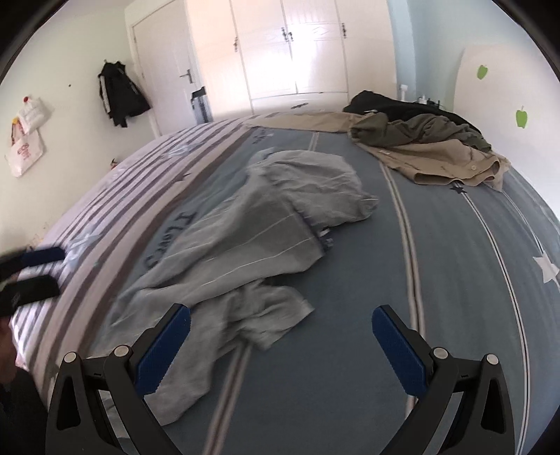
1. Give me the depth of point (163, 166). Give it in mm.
666
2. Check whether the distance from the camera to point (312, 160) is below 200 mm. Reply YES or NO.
NO
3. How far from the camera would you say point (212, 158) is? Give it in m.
0.599
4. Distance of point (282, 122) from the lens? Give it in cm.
76.0
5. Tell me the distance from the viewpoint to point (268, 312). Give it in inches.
8.8
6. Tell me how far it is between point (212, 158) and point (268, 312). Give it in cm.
53.9
